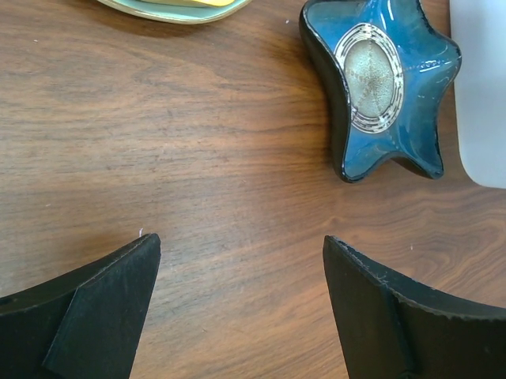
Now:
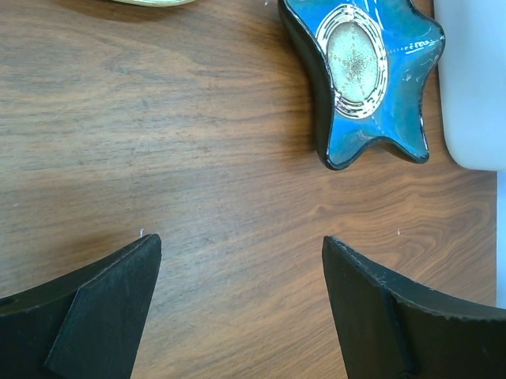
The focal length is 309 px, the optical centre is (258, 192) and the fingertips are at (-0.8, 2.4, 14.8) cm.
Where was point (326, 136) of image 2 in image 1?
[342, 149]
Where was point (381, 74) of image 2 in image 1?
[397, 91]
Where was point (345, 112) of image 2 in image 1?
[361, 127]
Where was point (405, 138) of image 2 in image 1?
[420, 154]
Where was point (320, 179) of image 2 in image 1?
[335, 191]
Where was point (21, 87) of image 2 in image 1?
[59, 96]
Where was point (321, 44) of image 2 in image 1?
[339, 61]
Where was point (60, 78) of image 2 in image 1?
[94, 88]
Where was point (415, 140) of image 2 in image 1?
[430, 155]
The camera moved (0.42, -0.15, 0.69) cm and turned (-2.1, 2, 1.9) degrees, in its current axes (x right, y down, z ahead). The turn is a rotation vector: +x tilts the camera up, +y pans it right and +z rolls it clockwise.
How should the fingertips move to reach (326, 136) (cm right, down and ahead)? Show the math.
Match in image 1: (342, 149)
Lens distortion: small
With the camera's turn undone = (342, 149) rotated by (2.1, -2, -1.9) degrees = (329, 135)
Parallax in x = 329 - 326 = 3 px, too small to triangulate
Estimated depth ~ 24.4 cm
Right of the camera = (x - centre x) * depth / focal length = (326 - 258) * 24.4 / 309 = 5.4 cm
Down from the camera = (y - centre y) * depth / focal length = (136 - 192) * 24.4 / 309 = -4.4 cm
From the fingertips = (right, down, depth) - fingertips = (5.4, -4.4, 24.4) - (-0.8, 2.4, 14.8) = (6.2, -6.8, 9.6) cm
If I closed now, would that point be between the fingertips? no
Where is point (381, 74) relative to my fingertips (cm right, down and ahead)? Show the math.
Match in image 1: (397, 91)
Lens distortion: small
With the camera's turn undone = (397, 91) rotated by (2.1, -2, -1.9) degrees = (382, 76)
Parallax in y = 76 - 74 = 2 px, too small to triangulate
Estimated depth ~ 31.7 cm
Right of the camera ~ 12.8 cm
Down from the camera ~ -12.2 cm
From the fingertips = (right, down, depth) - fingertips = (12.8, -12.2, 31.7) - (-0.8, 2.4, 14.8) = (13.6, -14.6, 16.9) cm
If I closed now, would that point be between the fingertips? no
